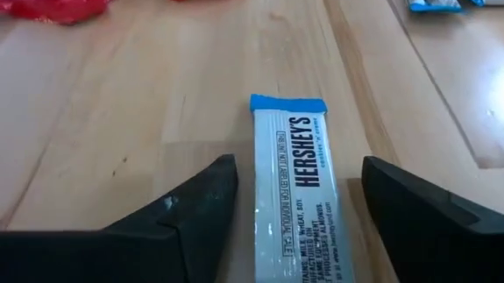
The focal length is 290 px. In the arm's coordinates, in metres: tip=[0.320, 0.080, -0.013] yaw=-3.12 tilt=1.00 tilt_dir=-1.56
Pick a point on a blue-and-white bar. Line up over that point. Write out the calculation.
Blue-and-white bar: pixel (294, 186)
Going straight down, the gripper lands at: (305, 171)
Offset right in the image ≈ -0.005 m
Offset up in the image ≈ -0.006 m
Image right, in the arm's axes = (cos(yaw), sin(yaw)) = (cos(-3.12), sin(-3.12)) = (-1.000, -0.022)
Image up, in the arm's axes = (-sin(yaw), cos(yaw)) = (0.022, -1.000)
Move = offset right × image right + offset up × image up = -0.005 × (-1.000, -0.022) + (-0.006) × (0.022, -1.000) = (0.005, 0.006) m
Target = tip + move = (0.320, 0.080) + (0.005, 0.006) = (0.325, 0.086) m
Distance to move = √(0.005² + 0.006²) = 0.008 m
Already lined up (within 0.02 m)? 0.008 < 0.02, so yes
